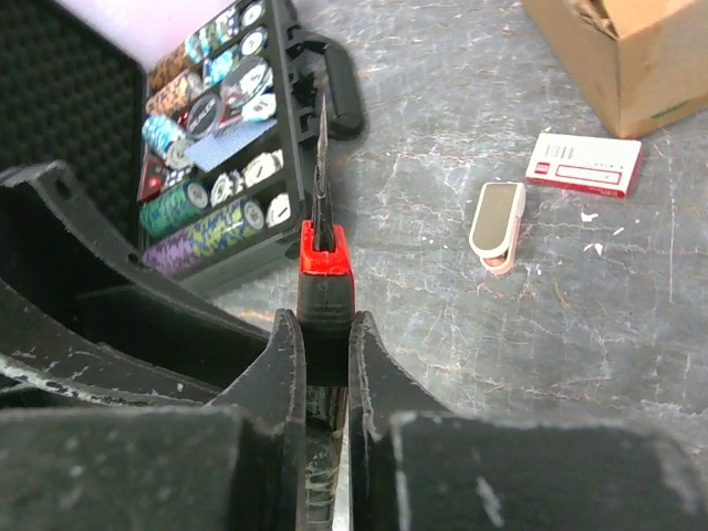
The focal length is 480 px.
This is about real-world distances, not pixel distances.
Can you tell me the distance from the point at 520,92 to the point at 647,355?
0.229 m

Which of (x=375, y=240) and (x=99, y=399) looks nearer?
(x=99, y=399)

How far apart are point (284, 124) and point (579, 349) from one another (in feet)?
1.020

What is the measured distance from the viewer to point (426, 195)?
0.419 meters

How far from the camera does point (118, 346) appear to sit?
16.1 cm

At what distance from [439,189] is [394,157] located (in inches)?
2.37

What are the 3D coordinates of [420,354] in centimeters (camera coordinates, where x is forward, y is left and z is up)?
(38.0, -5.2, -7.0)

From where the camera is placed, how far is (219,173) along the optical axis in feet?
1.612

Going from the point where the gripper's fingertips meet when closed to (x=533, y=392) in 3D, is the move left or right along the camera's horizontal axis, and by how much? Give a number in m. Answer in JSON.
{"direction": "right", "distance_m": 0.131}

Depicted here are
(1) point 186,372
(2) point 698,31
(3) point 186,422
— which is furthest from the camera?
(2) point 698,31

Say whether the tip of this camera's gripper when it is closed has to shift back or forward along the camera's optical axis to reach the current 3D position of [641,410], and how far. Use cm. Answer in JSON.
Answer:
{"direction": "forward", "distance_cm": 15.3}

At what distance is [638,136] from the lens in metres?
0.349

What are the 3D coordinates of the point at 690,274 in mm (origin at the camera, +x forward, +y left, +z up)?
(311, -215, -6)

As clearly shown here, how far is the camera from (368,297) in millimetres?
417

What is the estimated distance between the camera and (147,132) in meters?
0.517

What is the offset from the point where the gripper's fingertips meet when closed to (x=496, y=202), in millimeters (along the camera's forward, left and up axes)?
(202, -110, 63)

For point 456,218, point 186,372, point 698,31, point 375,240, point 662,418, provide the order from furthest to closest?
point 375,240 → point 456,218 → point 662,418 → point 698,31 → point 186,372

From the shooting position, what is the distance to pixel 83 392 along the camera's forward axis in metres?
0.109

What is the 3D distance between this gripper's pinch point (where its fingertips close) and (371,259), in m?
0.280

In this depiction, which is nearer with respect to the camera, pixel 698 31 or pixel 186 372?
pixel 186 372

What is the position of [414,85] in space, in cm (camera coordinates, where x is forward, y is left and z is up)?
(46.1, -5.7, 17.3)

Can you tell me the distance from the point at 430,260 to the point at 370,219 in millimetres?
74

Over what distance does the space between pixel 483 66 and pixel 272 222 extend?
0.236m

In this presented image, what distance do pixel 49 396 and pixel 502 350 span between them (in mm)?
301

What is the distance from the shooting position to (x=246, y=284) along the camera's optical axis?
490 millimetres

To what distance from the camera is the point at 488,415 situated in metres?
0.343

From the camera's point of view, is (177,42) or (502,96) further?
(177,42)
